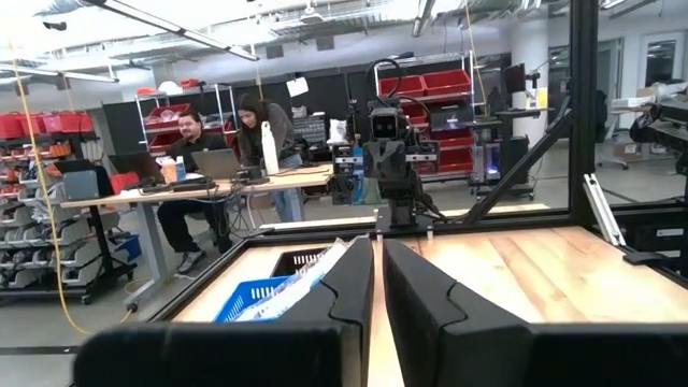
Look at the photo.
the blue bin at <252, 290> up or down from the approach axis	down
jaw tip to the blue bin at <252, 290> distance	0.425 m
